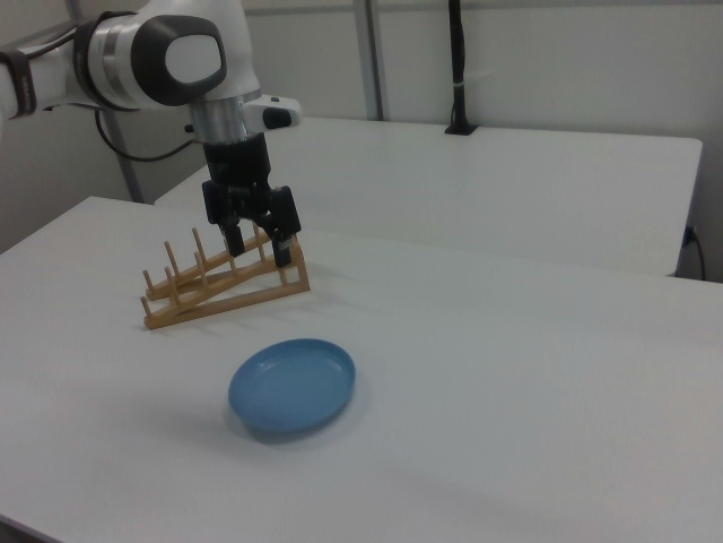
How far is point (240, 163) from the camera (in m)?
0.810
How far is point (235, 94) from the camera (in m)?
0.777
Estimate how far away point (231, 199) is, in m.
0.857
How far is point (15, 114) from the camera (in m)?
0.685
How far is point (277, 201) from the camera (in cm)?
81.3
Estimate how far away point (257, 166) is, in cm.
82.2
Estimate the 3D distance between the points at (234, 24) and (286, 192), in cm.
19.6
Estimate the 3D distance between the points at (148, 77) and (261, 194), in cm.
20.1
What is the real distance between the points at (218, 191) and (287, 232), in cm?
12.9
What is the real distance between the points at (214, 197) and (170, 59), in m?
0.239
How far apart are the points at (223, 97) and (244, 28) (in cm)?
8.1
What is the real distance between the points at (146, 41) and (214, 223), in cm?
29.1
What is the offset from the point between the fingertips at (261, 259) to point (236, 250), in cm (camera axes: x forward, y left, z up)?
2.2, 3.7, 1.3
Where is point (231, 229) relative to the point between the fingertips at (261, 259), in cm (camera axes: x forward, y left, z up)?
1.0, 4.2, 4.1
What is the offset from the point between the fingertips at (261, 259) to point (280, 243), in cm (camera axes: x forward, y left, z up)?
-5.3, -3.1, 1.9
